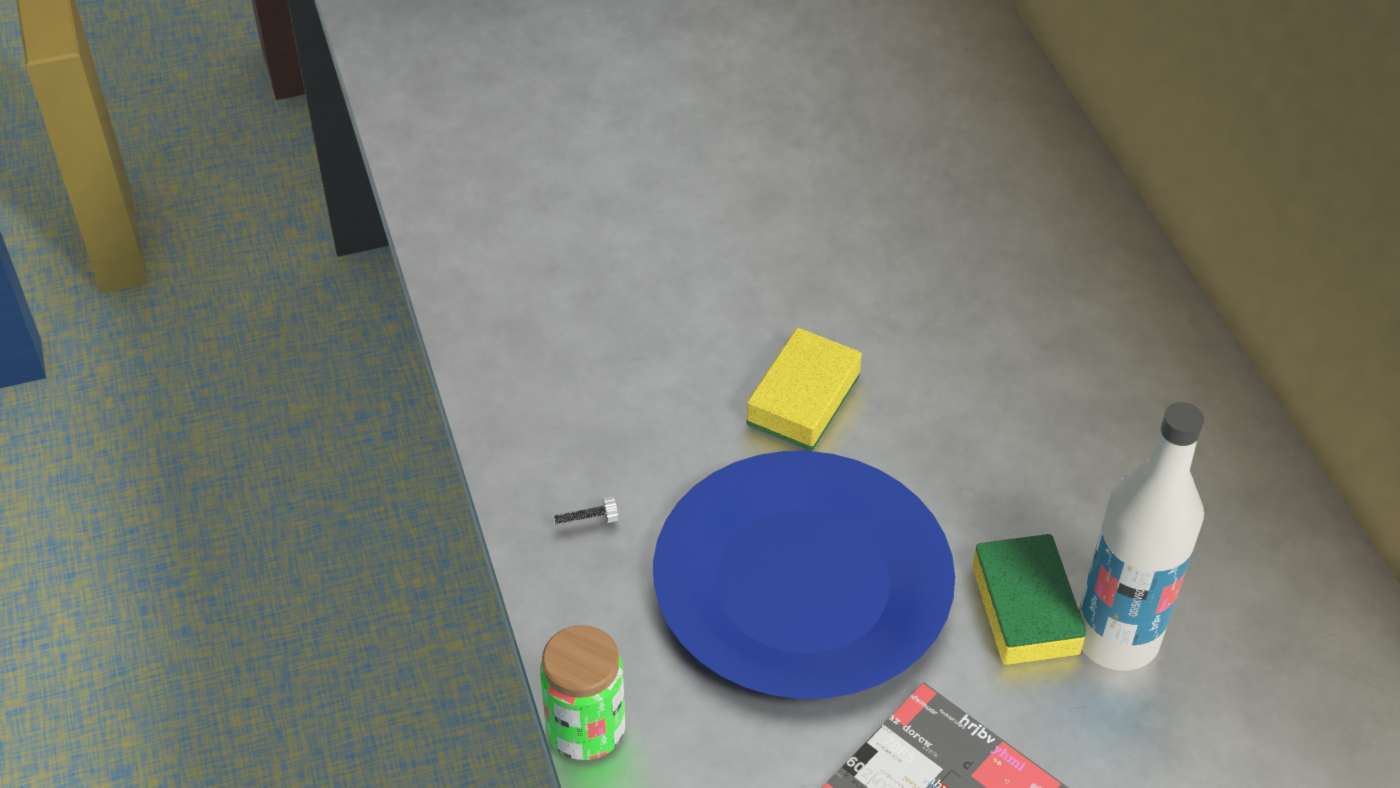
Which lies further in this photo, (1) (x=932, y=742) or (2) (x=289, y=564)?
(2) (x=289, y=564)

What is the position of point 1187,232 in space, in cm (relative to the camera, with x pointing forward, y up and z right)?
(200.6, 16.6, 50.0)

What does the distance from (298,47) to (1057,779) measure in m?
1.68

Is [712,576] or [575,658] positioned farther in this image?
[712,576]

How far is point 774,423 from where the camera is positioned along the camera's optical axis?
1.86 meters

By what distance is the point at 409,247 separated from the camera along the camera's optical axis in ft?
6.67

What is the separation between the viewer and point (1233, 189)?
1893mm

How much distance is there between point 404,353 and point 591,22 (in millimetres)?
883

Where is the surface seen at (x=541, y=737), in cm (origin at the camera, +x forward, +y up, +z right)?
(167.7, -29.4, -13.6)

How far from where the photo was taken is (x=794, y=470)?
1826 millimetres

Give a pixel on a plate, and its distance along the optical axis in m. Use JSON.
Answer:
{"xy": [804, 574], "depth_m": 1.765}

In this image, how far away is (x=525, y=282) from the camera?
200.2cm

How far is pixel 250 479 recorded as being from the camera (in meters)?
2.84

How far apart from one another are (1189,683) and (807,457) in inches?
15.72

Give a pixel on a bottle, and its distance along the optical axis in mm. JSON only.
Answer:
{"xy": [1144, 549], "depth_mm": 1573}

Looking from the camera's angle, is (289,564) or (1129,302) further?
(289,564)

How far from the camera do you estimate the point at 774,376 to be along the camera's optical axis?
1.88 meters

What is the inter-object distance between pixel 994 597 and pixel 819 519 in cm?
18.4

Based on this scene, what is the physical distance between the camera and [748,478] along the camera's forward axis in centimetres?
182.0
